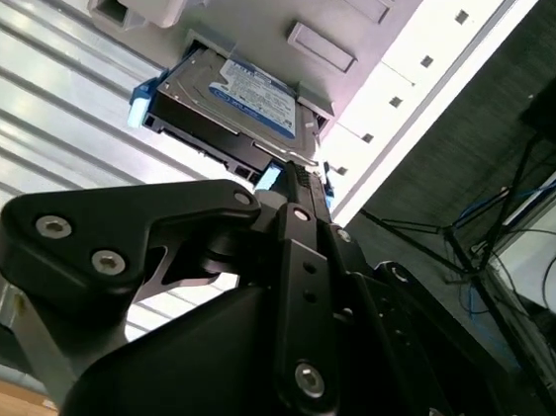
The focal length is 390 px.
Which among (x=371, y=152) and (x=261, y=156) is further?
(x=371, y=152)

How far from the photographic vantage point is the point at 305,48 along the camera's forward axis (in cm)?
30.5

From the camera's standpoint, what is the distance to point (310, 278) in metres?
0.090

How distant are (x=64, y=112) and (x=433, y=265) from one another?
135.6cm

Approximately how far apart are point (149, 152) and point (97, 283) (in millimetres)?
325

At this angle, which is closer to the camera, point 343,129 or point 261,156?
point 261,156

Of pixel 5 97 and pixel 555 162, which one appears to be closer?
pixel 5 97

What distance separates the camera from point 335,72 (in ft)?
1.035

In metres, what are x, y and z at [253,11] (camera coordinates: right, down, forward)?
(-0.019, -0.152, 0.301)

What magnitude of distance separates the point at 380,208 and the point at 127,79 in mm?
1069

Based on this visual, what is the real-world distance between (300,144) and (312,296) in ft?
0.514

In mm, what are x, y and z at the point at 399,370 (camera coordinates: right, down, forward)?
(23, 30, 73)

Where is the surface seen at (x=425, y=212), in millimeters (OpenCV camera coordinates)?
(490, 16, 1306)

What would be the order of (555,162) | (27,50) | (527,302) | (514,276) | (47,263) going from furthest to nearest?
(527,302), (514,276), (555,162), (27,50), (47,263)

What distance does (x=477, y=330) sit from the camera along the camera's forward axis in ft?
5.212

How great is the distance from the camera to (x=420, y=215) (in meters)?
1.310

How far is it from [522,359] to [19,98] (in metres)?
1.081

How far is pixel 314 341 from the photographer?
7.2cm

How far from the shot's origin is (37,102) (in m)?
0.349

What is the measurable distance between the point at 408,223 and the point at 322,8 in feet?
3.557

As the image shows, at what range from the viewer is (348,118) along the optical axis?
351 mm

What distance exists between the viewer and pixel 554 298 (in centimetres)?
132.5

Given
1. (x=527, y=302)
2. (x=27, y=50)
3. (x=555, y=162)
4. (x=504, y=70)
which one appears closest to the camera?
(x=27, y=50)
